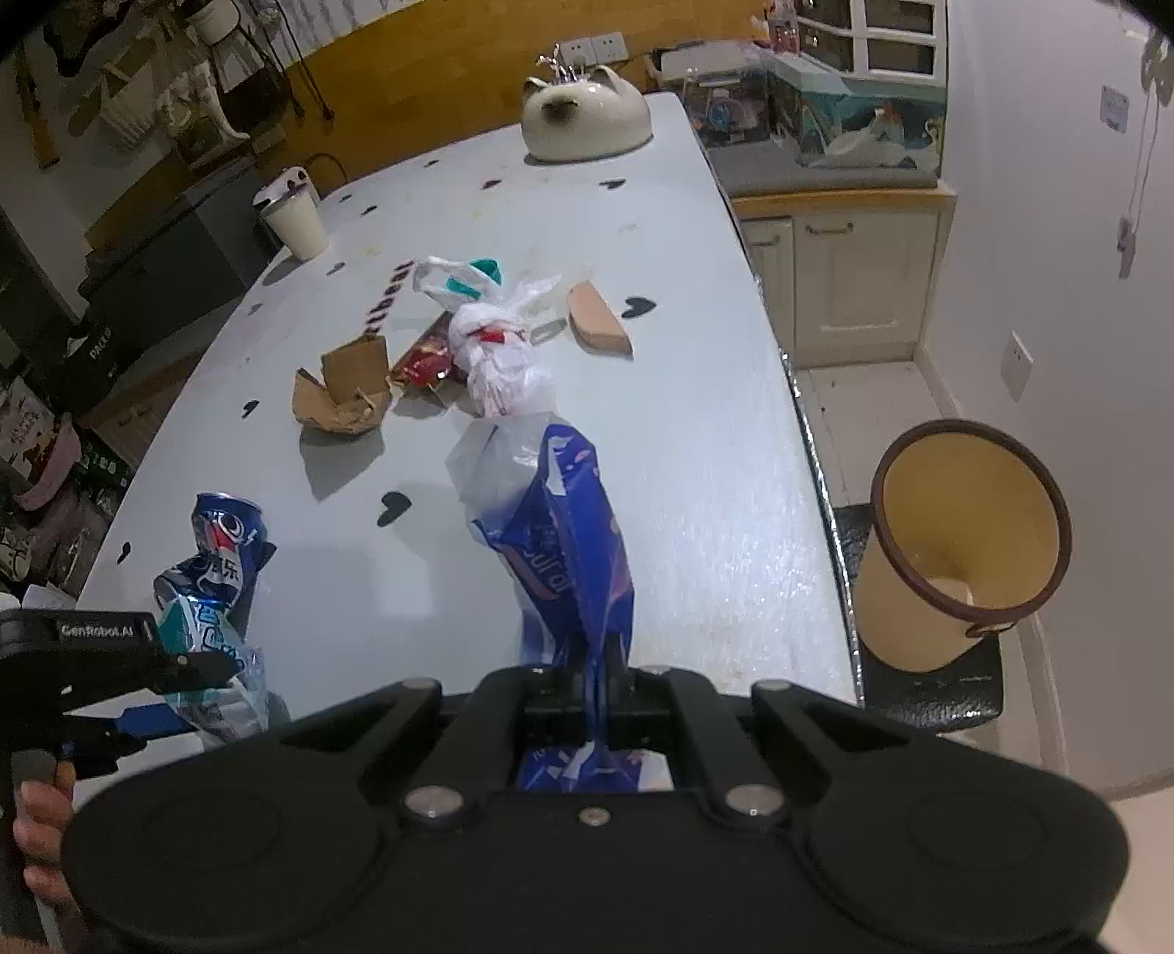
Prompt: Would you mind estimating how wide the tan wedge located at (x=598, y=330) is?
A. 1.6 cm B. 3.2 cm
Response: B

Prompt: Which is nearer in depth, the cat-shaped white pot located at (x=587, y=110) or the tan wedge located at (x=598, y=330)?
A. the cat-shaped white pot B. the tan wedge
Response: B

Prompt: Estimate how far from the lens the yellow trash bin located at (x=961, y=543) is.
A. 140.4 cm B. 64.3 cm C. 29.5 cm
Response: B

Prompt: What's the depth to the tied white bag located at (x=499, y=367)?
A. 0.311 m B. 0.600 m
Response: A

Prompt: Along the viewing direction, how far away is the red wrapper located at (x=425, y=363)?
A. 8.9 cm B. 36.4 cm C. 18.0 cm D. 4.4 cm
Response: B

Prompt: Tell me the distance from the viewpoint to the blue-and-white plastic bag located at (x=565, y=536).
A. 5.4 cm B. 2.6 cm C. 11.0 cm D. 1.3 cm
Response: C

